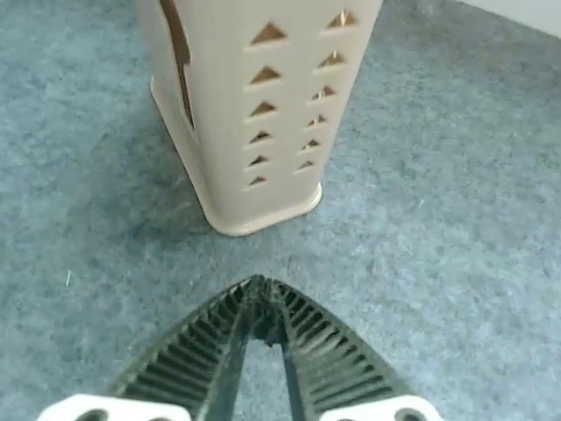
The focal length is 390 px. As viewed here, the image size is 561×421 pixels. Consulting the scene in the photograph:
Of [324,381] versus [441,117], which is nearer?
[324,381]

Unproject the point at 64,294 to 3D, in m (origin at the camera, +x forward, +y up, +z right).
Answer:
(0.194, -0.041, -0.111)

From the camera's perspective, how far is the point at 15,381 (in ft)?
0.563

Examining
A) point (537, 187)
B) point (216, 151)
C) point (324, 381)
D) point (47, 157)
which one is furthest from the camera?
point (537, 187)

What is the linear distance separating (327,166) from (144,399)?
0.651ft

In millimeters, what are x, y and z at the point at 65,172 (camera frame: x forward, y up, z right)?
(230, 23, -131)

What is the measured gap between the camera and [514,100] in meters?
0.317

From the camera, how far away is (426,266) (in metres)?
0.227

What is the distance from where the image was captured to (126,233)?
0.215 metres

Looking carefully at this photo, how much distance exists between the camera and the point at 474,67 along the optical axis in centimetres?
33.2

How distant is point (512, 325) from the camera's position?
21.4 centimetres

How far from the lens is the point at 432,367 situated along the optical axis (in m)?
0.198

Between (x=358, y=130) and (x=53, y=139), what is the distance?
19.6cm

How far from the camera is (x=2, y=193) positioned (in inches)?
8.59

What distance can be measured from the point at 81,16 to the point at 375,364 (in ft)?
1.111

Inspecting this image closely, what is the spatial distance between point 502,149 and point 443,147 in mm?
45

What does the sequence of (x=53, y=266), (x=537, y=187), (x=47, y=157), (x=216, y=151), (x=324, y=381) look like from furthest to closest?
(x=537, y=187), (x=47, y=157), (x=53, y=266), (x=216, y=151), (x=324, y=381)

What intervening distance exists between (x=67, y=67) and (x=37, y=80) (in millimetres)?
21

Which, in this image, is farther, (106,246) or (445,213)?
(445,213)

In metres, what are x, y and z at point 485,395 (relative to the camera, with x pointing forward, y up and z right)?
(0.193, -0.090, 0.095)

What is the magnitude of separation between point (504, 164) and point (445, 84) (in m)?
0.082

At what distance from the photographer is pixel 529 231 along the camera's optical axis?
250 mm

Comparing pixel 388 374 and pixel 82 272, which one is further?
pixel 82 272
